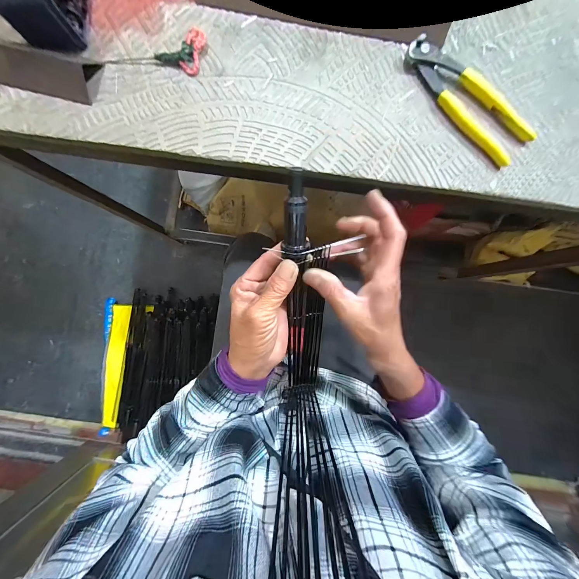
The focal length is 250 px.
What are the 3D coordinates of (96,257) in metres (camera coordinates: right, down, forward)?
(-0.844, -0.139, 1.108)

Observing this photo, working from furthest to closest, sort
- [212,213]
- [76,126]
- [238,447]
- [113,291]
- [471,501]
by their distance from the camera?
[113,291]
[212,213]
[76,126]
[471,501]
[238,447]

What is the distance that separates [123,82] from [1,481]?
2084 millimetres

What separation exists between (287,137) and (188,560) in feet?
1.181

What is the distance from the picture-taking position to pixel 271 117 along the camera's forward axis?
28.5cm

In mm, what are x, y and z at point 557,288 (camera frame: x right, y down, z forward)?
(1225, -4, 1157)

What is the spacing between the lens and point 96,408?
3.640 feet

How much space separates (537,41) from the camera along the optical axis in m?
0.298

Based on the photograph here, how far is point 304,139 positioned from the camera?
28.3cm

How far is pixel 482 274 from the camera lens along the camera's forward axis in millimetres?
1013

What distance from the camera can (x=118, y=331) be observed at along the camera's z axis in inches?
41.77

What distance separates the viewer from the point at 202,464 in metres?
0.206

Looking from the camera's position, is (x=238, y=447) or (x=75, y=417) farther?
(x=75, y=417)

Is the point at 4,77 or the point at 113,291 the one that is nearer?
the point at 4,77

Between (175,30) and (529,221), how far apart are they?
1.068m

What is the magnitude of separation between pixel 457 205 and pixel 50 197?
1.687m

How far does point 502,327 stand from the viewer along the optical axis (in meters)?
1.449

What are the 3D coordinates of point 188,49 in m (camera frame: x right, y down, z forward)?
(-0.111, -0.264, 0.279)

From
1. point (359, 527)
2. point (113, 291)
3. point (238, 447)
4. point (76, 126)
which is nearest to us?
point (359, 527)

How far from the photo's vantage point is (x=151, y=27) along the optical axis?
0.289 metres

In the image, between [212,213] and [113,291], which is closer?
[212,213]

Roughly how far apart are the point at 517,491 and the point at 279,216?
89.5cm

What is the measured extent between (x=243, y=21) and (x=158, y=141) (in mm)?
172
